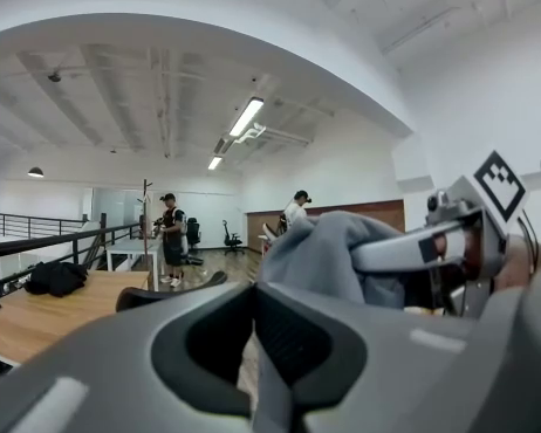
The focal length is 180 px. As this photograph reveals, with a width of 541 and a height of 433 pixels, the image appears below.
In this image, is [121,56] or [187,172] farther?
[187,172]

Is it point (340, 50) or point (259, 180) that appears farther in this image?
point (259, 180)

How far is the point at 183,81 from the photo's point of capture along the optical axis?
7.482 ft

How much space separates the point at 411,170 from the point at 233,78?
9.674 ft

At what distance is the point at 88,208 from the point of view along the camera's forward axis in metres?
4.689

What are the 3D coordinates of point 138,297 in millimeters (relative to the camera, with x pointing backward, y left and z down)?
(-365, 326, 219)

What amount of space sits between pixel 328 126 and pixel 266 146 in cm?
198.0

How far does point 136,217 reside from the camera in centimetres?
541.6

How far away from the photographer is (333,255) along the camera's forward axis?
6.07 inches

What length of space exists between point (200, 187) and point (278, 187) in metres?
2.981

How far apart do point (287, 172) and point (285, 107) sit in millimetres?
1695

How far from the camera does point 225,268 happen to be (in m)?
4.222

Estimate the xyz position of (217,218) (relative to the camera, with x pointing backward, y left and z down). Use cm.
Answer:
(-626.5, 193.5, 8.7)

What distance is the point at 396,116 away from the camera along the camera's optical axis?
4.676ft

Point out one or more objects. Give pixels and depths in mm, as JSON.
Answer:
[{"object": "garment", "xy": [328, 254], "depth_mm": 156}]

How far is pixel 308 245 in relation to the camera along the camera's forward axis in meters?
0.167

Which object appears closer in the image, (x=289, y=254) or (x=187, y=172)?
(x=289, y=254)

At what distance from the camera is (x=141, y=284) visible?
111.2 cm
